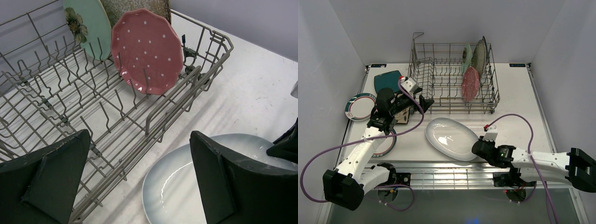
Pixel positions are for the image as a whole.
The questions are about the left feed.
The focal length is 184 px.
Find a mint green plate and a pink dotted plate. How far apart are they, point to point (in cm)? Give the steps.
Mint green plate: at (86, 23), depth ≈ 49.9 cm
Pink dotted plate: at (149, 56), depth ≈ 42.5 cm
Difference in the image plane ≈ 20.6 cm
Depth difference = 49.9 - 42.5 = 7.4 cm
Total distance = sqrt(difference in the image plane^2 + depth difference^2) = sqrt(20.6^2 + 7.4^2) = 21.9 cm
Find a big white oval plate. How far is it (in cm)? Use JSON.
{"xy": [174, 189], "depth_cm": 37.8}
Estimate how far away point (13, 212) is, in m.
0.069
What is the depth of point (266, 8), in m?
0.604
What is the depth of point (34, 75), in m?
0.513
